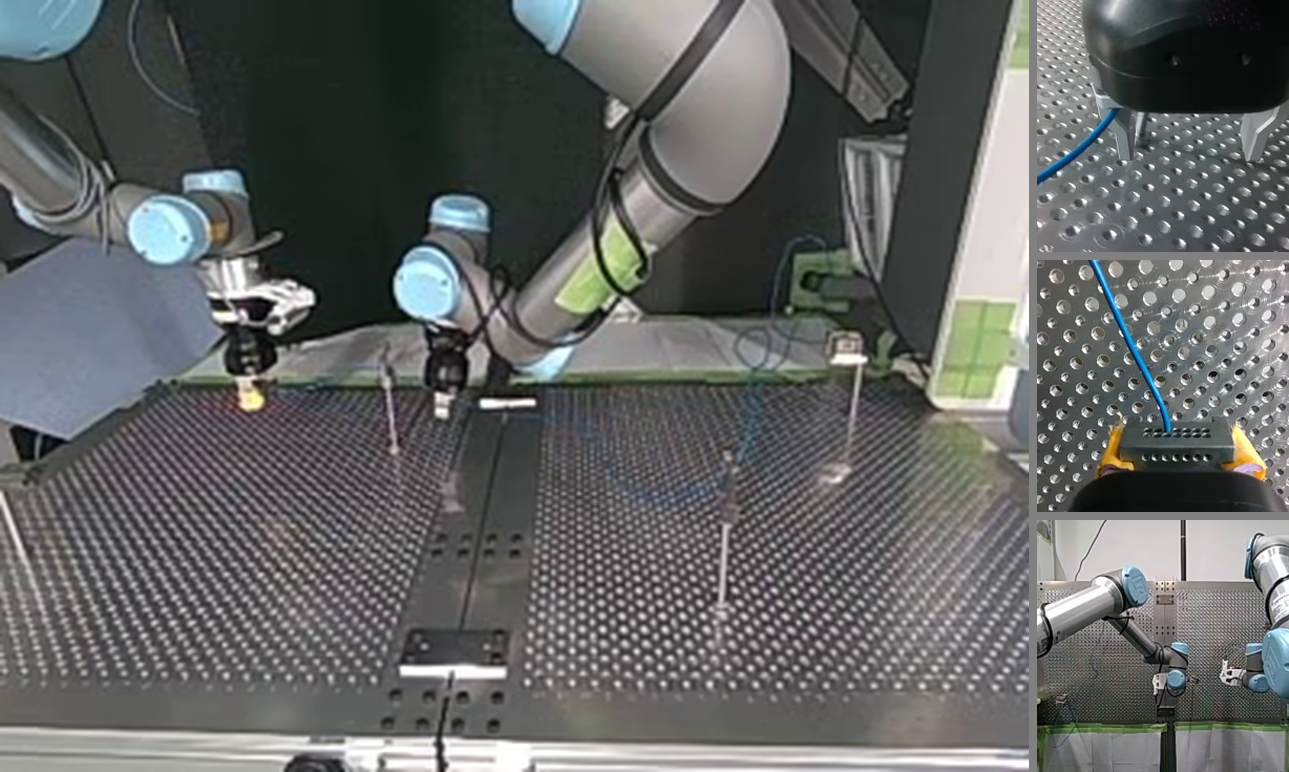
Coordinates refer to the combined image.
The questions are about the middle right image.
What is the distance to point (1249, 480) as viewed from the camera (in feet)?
0.26

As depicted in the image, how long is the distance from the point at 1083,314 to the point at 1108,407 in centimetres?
7.2

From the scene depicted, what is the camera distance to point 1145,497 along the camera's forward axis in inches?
2.95

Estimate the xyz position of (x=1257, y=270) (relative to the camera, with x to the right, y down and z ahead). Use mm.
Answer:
(62, -76, 210)

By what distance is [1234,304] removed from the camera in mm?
217

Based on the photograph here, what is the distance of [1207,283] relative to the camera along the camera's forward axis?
0.699 feet

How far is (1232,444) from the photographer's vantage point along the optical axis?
0.11m

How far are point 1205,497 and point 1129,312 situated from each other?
17.0 cm

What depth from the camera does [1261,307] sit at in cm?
21.7

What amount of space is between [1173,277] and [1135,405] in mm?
99

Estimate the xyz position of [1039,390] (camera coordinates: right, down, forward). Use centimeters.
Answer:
(-9.4, 0.4, 24.5)

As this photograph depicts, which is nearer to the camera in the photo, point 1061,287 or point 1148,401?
point 1061,287

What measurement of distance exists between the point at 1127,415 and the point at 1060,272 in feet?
0.37

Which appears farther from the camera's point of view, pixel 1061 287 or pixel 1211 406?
pixel 1211 406

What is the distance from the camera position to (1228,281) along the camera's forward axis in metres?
0.21

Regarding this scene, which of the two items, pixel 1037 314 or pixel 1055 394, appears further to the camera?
pixel 1055 394

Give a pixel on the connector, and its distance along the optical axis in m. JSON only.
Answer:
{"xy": [1179, 445], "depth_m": 0.113}

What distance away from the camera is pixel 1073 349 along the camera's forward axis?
0.23 metres
